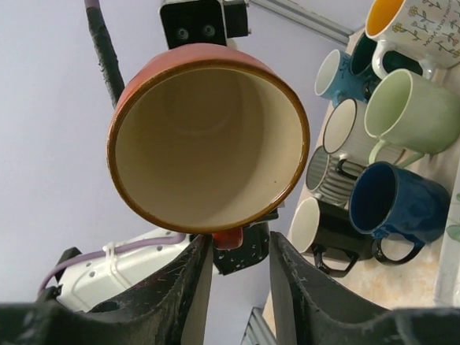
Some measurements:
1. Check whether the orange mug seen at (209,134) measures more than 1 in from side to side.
yes
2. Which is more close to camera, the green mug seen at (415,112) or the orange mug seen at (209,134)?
the orange mug
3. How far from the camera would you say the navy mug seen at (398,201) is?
14.5 in
